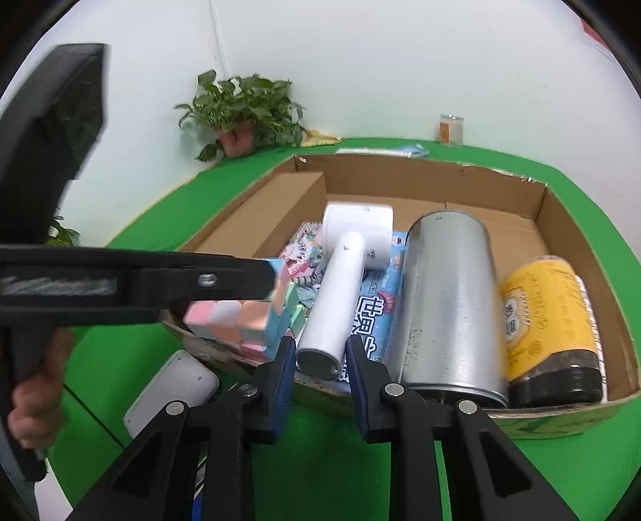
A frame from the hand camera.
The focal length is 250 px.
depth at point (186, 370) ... 19 cm.
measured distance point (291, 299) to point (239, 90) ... 97 cm.
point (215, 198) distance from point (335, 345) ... 56 cm.
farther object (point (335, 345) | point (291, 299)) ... Point (291, 299).
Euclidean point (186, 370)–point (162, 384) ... 3 cm.
